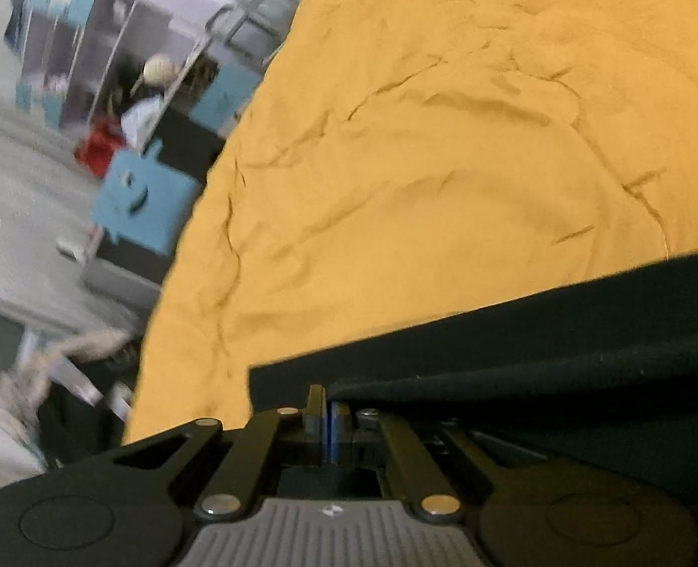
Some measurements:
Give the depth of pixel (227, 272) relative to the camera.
Estimated at 40.7 cm.
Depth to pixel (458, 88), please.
Roughly 28.6 cm from the viewpoint.
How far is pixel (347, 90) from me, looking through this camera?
It's roughly 40.6 cm from the lens.
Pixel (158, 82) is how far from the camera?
About 141.1 cm.
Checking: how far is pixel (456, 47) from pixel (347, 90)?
About 14.3 cm.
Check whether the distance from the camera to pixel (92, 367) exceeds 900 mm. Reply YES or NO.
YES.
